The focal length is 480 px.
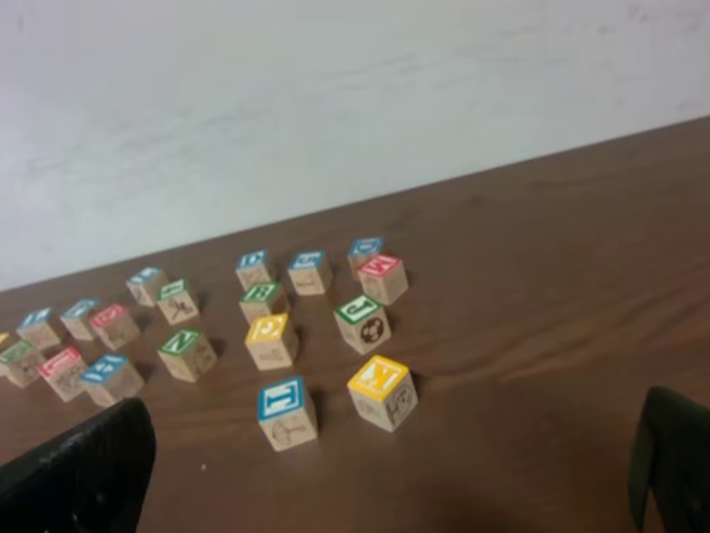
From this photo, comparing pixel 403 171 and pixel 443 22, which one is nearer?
pixel 443 22

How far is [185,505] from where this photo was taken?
0.991ft

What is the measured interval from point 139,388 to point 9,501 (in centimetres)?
38.1

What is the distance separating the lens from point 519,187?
538mm

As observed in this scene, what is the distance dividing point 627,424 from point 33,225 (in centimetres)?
70.8

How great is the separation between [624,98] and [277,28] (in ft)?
1.368

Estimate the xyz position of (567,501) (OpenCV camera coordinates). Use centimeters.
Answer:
(10.7, 11.8, 23.5)

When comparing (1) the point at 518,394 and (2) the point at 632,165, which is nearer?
(1) the point at 518,394

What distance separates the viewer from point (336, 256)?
517mm

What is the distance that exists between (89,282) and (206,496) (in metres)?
0.439

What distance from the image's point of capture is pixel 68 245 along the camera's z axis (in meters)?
0.664

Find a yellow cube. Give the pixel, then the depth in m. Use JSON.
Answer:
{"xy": [382, 388], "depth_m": 0.294}

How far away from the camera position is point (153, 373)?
428 millimetres

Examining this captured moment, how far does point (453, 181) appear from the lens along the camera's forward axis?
1.977 ft

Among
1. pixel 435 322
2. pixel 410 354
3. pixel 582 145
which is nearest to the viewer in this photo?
pixel 410 354

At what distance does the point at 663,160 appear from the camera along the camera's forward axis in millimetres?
501

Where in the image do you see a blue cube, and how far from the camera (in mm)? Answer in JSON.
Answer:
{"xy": [284, 410], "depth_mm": 301}

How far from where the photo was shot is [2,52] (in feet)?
1.787

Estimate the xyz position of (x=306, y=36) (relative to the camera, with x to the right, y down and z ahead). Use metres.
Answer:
(-0.052, -0.253, 0.530)
